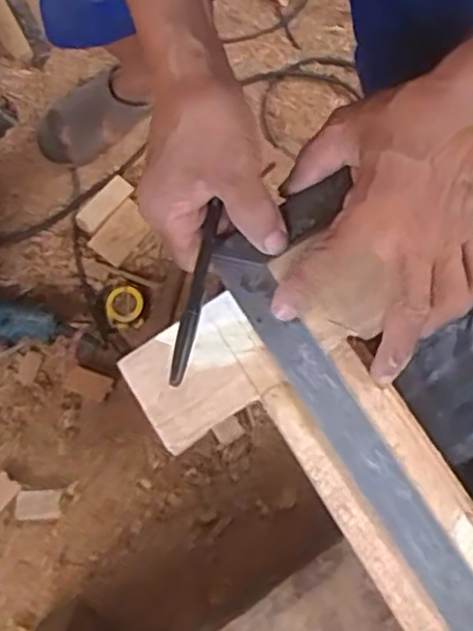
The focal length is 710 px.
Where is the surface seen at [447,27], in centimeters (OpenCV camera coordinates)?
(19.0, -25.8, 60.0)

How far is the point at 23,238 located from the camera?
1.097 metres

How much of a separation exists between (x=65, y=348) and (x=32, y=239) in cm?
17.8

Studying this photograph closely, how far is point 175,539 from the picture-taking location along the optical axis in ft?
3.314

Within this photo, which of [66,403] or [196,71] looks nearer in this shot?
[196,71]

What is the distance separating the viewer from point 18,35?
3.614 ft

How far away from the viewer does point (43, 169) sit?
1126 mm

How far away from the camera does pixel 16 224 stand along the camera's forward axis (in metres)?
1.106

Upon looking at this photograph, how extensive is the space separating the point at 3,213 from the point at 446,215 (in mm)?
868

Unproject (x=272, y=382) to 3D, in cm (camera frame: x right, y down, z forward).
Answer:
(2.1, 3.6, 42.2)

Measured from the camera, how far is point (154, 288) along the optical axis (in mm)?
1089

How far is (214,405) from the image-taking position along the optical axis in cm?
42.0

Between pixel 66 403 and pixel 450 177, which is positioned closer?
pixel 450 177

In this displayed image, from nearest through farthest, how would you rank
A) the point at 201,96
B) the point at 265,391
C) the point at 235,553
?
the point at 201,96, the point at 265,391, the point at 235,553

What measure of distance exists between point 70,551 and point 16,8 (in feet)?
2.614

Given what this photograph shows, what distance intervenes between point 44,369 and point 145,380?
0.686m

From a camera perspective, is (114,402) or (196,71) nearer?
(196,71)

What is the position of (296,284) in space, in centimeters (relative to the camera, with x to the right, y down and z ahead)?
(3.4, -1.9, 40.4)

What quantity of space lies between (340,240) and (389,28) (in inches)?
14.62

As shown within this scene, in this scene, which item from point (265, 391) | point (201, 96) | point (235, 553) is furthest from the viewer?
point (235, 553)

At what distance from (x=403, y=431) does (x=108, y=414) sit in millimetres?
692

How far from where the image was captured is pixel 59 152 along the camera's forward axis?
1133 millimetres

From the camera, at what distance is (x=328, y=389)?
0.420 metres
